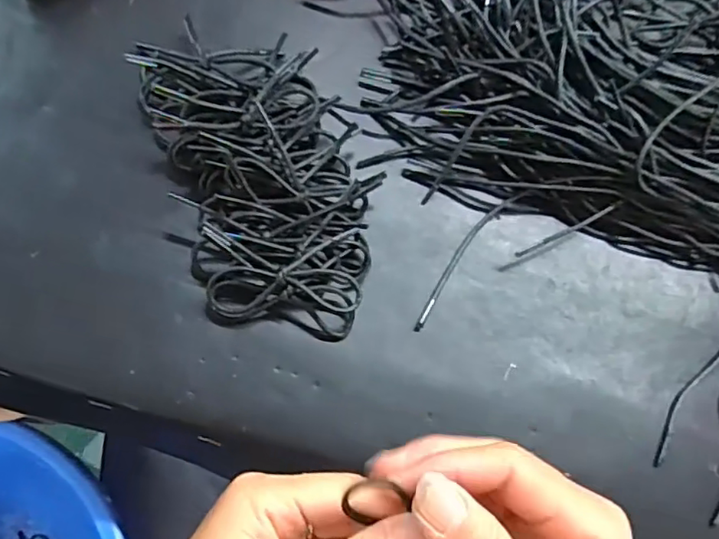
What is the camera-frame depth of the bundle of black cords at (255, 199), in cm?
28.2
